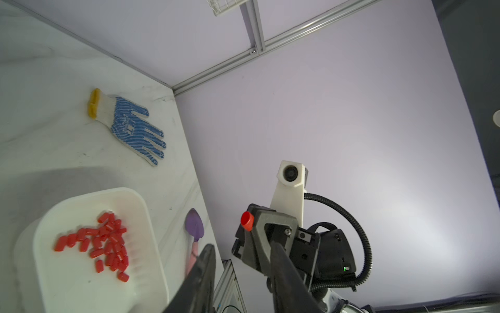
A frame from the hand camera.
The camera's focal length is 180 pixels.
Measuring sideways from the white tray located at (x=61, y=285), which edge of the frame, right or left, could a ruler reach in the shortest distance?
left
Which side of the frame should the arm head for if it wants to avoid the white tray located at (x=61, y=285): right or left?
right
